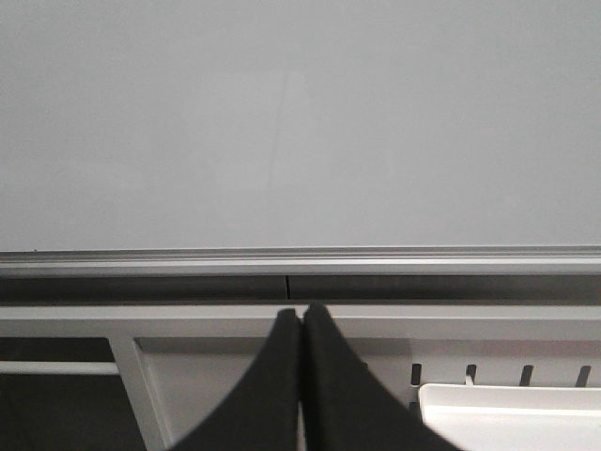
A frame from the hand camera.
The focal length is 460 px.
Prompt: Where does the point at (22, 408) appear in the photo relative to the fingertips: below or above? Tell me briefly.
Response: The point at (22, 408) appears below the fingertips in the photo.

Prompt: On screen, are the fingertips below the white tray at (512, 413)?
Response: No.

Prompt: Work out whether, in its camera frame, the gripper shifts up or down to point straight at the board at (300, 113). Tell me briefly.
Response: Up, as the camera sees it.

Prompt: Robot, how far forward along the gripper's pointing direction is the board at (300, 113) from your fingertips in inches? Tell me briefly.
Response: Around 6.6 in to go.

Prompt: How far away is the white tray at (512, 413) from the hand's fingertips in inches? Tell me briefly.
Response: About 11.8 in straight-line.

